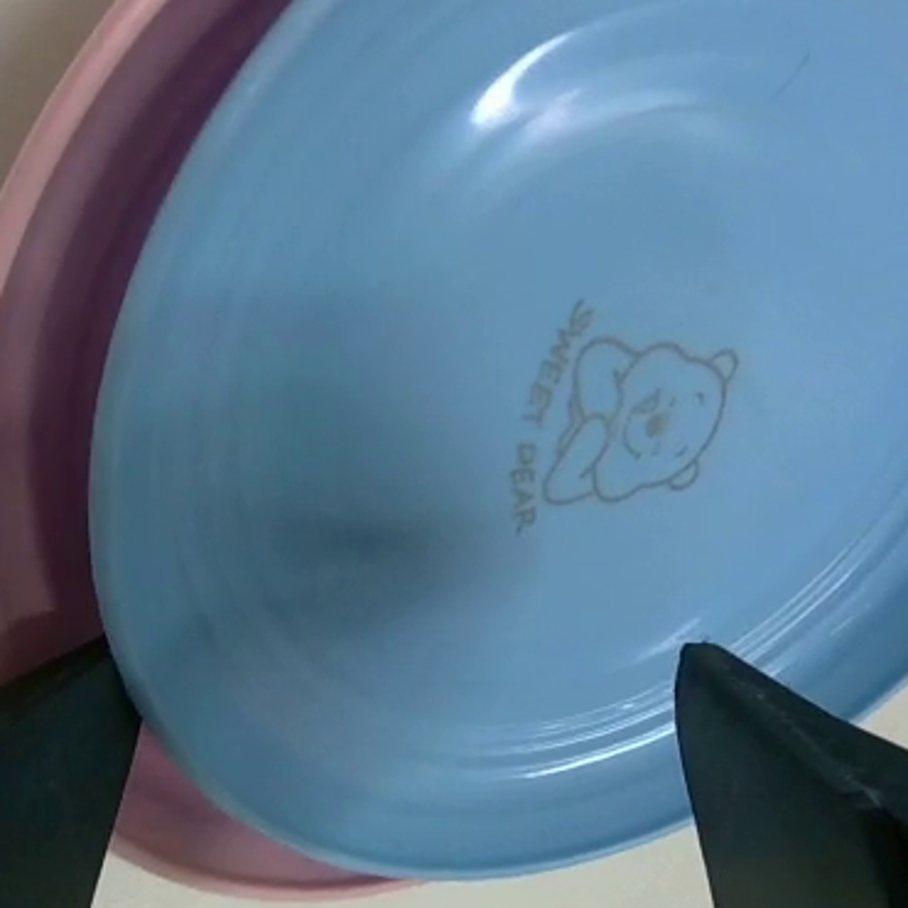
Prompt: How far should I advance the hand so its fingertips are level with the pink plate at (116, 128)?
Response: 1 inch

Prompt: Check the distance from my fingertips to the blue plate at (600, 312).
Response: 3 inches

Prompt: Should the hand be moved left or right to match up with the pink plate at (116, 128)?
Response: left

